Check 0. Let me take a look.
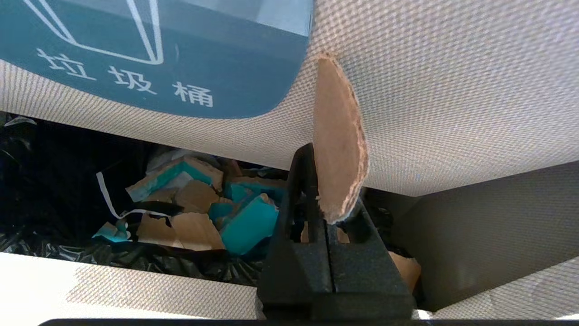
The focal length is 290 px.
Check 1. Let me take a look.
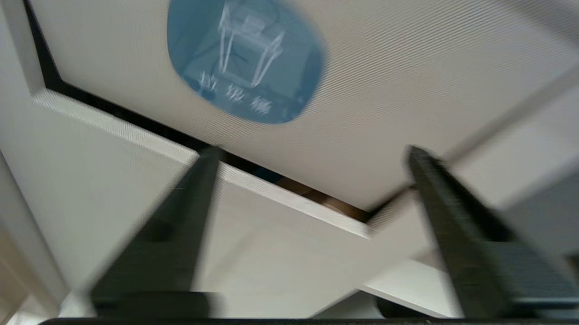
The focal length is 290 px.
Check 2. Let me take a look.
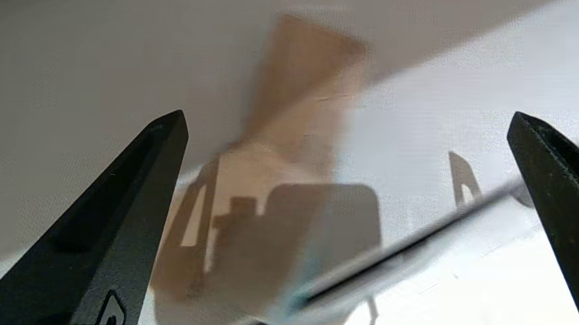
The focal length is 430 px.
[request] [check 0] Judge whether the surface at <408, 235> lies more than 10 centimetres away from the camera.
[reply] yep
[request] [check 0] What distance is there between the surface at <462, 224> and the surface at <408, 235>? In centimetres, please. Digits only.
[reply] 6.1
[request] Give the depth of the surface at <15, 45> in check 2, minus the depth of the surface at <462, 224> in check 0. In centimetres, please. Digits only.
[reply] 5.2
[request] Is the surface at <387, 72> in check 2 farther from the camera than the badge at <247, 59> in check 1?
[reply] yep
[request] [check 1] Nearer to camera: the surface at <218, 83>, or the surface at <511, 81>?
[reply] surface at <511, 81>
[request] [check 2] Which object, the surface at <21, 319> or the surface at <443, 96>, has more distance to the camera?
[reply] surface at <443, 96>
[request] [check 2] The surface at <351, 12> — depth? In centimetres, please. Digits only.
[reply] 25.0
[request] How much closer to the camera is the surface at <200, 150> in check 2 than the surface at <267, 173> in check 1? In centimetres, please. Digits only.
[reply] 4.1
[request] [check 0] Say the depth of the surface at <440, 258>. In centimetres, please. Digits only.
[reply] 21.9
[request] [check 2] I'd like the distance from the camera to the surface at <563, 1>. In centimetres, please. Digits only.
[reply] 24.0
